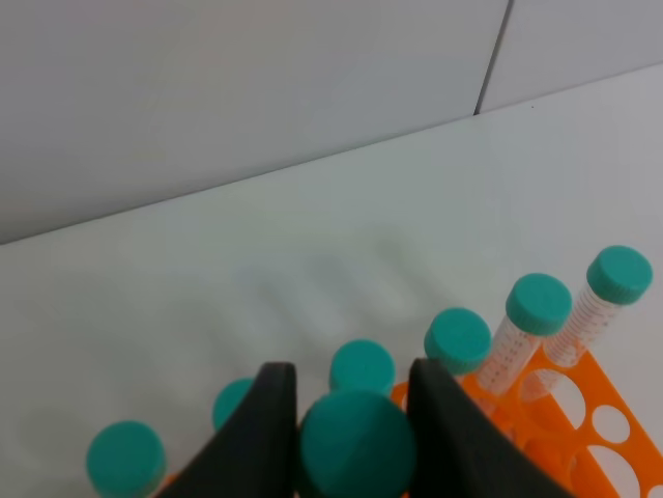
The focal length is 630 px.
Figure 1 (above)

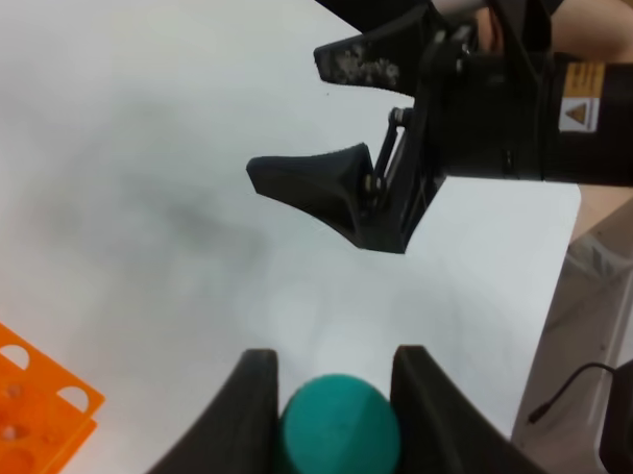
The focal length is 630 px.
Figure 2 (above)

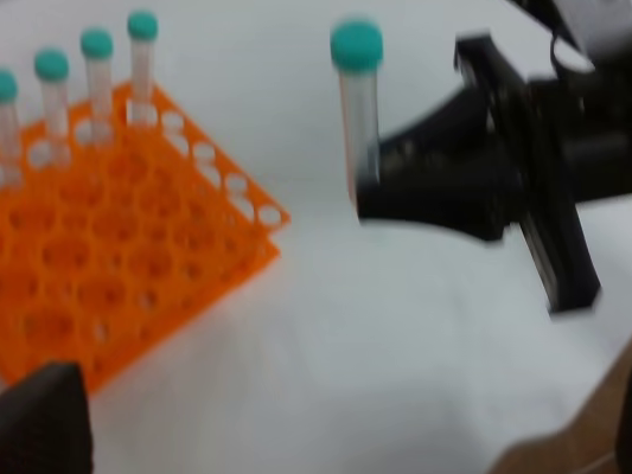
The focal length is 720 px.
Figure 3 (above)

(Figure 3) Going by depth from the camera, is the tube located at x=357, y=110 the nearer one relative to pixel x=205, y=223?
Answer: Yes
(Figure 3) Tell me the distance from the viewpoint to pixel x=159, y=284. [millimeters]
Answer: I'd say 473 millimetres.
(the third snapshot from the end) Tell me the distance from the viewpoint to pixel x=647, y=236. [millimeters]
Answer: About 394 millimetres from the camera.
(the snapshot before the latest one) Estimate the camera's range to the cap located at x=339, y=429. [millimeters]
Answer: 97 millimetres, roughly.
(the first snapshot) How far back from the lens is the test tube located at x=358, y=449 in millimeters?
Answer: Its depth is about 96 millimetres.
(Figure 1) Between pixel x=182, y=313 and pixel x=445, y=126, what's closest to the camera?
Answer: Looks like pixel x=182, y=313.
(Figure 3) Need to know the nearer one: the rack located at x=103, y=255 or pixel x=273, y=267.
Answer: Looks like the rack located at x=103, y=255.
